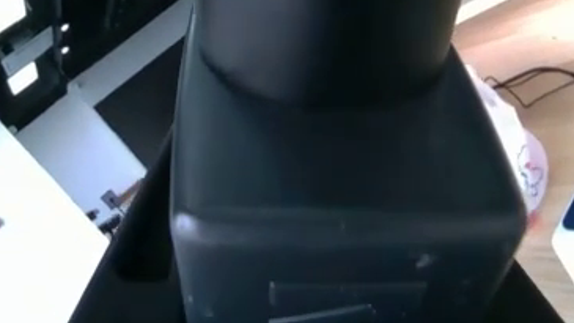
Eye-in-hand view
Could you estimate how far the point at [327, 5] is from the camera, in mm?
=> roughly 55 mm
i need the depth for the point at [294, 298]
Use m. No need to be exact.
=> roughly 0.06 m
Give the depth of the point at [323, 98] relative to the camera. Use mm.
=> roughly 62 mm
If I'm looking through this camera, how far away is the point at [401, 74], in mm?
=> roughly 62 mm
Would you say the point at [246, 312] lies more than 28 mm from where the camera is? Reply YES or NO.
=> YES
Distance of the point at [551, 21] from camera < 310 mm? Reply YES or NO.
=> NO
